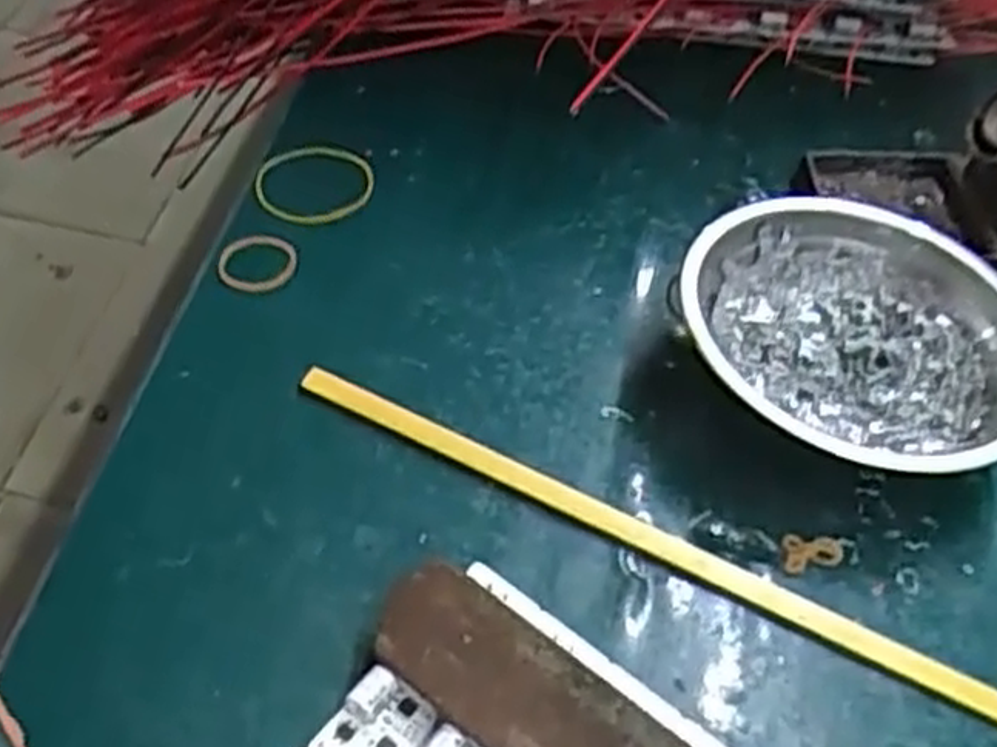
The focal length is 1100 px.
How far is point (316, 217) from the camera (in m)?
0.468
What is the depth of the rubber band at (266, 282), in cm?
43.6
